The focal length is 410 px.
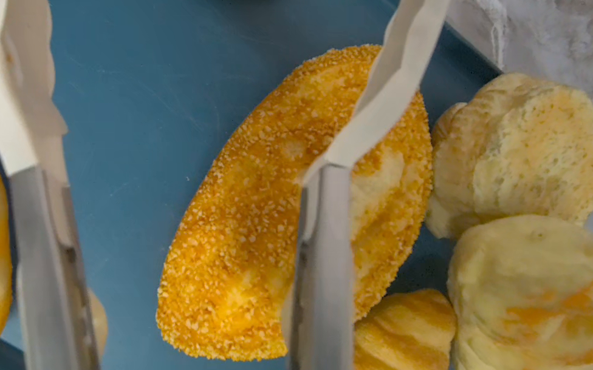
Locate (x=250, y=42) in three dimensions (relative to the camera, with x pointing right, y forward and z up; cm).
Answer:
(-2.6, 21.5, 7.2)

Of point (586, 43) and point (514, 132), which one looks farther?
point (586, 43)

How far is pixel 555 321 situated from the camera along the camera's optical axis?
0.20m

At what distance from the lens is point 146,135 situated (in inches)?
7.72

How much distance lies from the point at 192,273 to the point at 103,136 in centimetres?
7.7

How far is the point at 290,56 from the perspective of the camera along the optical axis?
0.22m

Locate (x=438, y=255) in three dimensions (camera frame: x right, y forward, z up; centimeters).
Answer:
(7.9, 27.2, -3.8)

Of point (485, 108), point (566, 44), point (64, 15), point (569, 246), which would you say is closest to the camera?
point (64, 15)

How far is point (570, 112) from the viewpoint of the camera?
22.8 centimetres

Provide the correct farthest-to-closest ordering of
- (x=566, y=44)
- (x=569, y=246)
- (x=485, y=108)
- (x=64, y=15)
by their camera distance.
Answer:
(x=566, y=44) → (x=485, y=108) → (x=569, y=246) → (x=64, y=15)

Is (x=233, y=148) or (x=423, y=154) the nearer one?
(x=233, y=148)

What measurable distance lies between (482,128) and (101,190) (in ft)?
0.61

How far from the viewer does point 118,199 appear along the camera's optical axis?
0.19 meters

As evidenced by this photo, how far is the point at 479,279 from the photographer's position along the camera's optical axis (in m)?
0.21

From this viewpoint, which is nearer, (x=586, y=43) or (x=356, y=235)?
(x=356, y=235)

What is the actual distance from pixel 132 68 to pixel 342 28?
119mm

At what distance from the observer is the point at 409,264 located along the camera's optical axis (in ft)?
0.87

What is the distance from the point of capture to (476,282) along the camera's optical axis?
0.691 feet

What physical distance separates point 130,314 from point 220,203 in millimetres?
79

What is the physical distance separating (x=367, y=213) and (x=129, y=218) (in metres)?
0.11

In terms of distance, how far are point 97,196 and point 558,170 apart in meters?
0.23

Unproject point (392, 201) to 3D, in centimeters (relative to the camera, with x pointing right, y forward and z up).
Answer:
(3.8, 19.1, -0.6)

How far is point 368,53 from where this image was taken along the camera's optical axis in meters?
0.21
